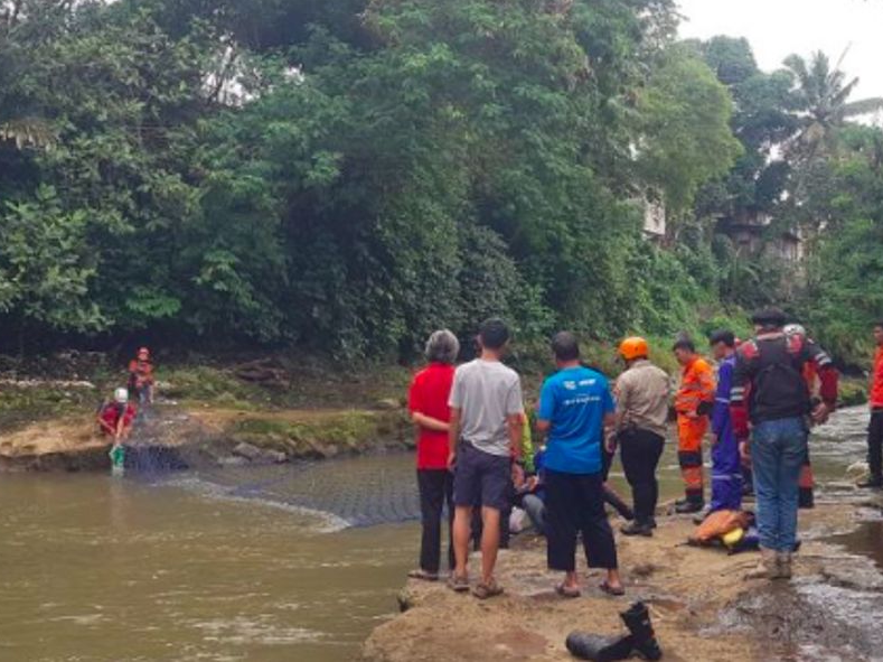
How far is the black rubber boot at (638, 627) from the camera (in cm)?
530.5
